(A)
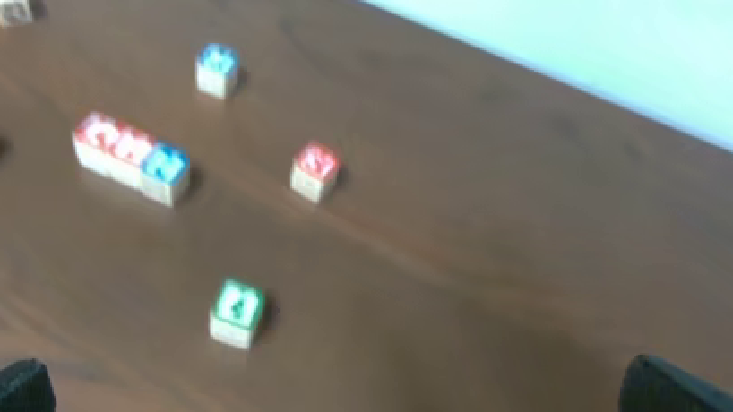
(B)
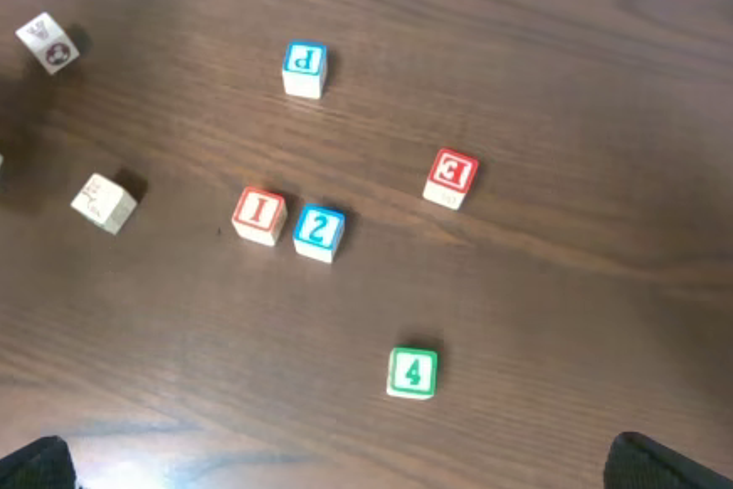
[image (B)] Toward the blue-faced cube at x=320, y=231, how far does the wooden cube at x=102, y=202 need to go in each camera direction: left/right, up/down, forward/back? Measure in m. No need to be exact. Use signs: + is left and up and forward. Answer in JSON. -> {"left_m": -0.16, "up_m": -0.02, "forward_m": -0.01}
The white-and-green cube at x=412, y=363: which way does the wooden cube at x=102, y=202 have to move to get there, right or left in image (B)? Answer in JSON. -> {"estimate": "right"}
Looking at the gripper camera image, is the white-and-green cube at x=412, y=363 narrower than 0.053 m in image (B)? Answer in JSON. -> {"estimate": true}
